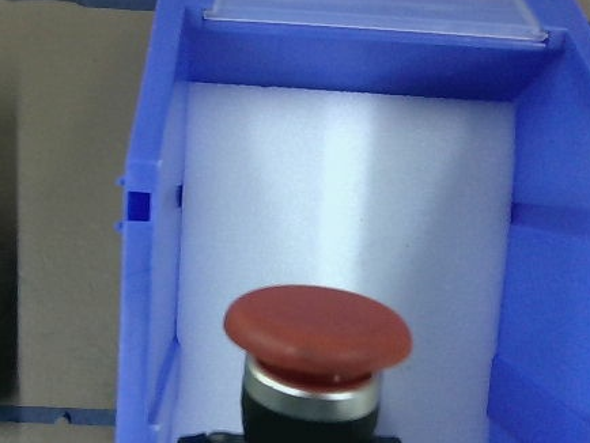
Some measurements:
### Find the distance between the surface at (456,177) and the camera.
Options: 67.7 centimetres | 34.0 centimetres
34.0 centimetres

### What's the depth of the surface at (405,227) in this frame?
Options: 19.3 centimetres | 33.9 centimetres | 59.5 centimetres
33.9 centimetres

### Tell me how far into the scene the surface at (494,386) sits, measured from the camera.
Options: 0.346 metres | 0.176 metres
0.346 metres

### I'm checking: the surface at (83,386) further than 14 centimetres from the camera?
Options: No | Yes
Yes

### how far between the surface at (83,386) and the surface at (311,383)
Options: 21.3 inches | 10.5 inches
10.5 inches

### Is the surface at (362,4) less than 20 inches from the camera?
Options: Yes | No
Yes

